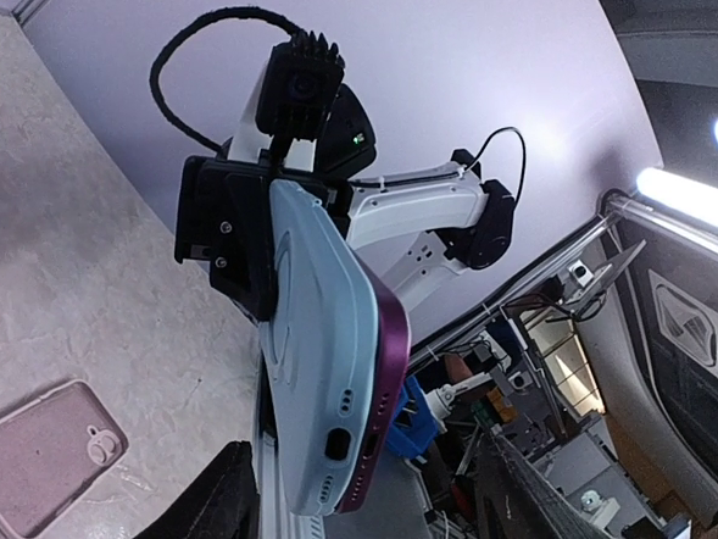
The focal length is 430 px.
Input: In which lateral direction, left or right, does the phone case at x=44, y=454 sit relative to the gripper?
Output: Left
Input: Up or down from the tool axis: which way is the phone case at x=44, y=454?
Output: Down
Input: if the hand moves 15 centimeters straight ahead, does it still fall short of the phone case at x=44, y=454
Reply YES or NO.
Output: NO
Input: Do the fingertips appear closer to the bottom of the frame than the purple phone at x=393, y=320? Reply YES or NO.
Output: YES
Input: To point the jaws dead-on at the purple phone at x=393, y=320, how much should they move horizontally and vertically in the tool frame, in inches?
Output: 0.2 inches to the right / 1.2 inches up
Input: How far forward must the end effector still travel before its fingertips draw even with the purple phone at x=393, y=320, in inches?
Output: Approx. 0.7 inches
